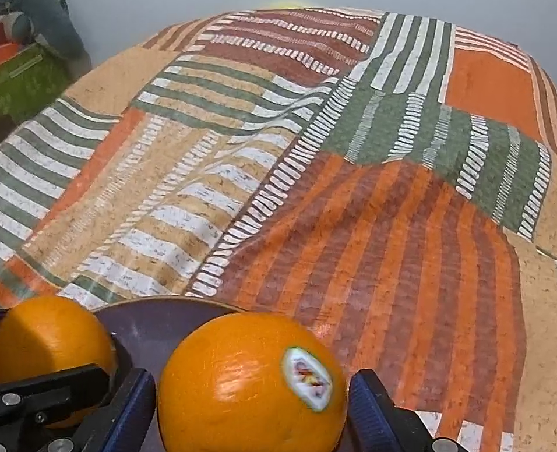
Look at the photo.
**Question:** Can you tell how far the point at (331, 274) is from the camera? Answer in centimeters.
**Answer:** The depth is 19.7 cm.

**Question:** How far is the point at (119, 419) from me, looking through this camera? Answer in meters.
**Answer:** Somewhere near 0.075 m.

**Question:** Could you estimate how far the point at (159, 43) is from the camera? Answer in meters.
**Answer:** The point at (159, 43) sits about 0.406 m away.

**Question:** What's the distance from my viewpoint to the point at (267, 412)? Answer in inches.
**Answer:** Estimated at 3.6 in.

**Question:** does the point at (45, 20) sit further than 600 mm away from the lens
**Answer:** Yes.

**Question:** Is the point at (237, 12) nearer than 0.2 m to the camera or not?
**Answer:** No.

